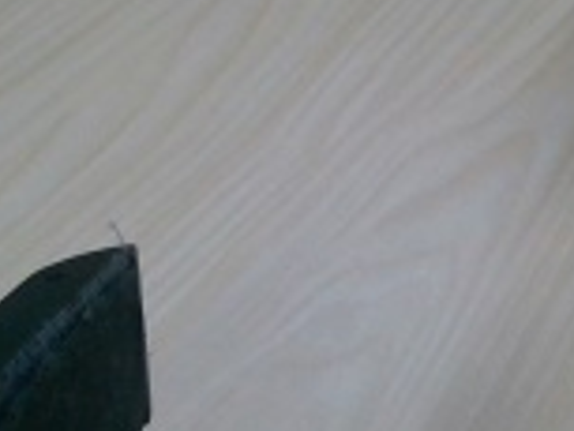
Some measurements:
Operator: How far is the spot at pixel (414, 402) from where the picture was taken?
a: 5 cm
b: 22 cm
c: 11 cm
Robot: b
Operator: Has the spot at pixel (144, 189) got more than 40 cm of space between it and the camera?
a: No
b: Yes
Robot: a
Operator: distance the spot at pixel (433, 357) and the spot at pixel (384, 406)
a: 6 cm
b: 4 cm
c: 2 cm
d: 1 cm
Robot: c
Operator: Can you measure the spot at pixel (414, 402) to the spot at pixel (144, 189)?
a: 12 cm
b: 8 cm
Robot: a
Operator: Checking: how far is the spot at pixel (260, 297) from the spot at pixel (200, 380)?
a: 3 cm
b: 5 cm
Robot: a
